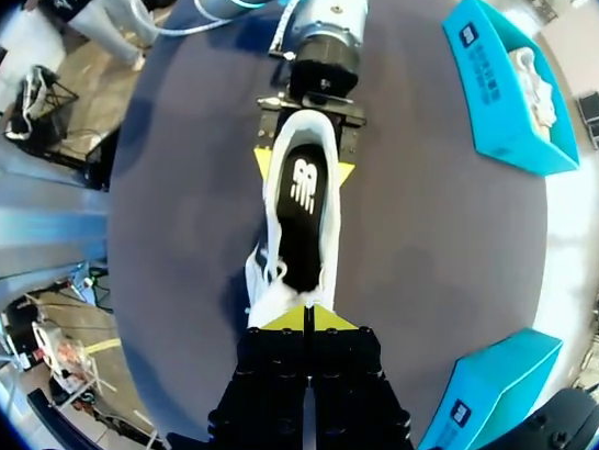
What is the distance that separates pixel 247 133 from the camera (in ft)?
0.991

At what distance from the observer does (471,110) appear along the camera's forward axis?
0.316m

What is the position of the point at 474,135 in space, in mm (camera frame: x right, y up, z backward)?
(331, 170, -321)

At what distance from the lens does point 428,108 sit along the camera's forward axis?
0.318m

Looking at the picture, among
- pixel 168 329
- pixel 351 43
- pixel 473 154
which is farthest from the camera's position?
pixel 473 154

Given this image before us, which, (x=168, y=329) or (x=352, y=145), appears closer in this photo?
(x=352, y=145)

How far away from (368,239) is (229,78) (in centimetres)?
32.7

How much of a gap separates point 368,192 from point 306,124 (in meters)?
0.152

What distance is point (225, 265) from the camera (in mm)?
301

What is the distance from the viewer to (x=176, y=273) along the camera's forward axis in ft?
0.973

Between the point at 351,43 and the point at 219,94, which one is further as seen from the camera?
the point at 219,94

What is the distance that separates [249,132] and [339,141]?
0.130 m

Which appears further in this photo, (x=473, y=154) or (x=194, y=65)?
(x=473, y=154)

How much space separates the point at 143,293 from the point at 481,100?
67.6 cm

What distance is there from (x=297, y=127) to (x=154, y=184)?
237mm

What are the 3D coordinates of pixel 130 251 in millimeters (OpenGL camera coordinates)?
(-269, -43, -292)

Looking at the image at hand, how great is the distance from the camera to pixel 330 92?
8.86 inches

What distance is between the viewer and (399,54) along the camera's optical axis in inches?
12.43

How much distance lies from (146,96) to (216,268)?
323mm

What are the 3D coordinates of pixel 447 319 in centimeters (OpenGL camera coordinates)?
(25.7, -16.9, -32.0)

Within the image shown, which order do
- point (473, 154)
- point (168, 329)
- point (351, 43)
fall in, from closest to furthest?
point (351, 43)
point (168, 329)
point (473, 154)

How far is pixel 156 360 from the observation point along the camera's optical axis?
29.3 cm

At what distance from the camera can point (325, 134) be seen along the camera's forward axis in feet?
0.663
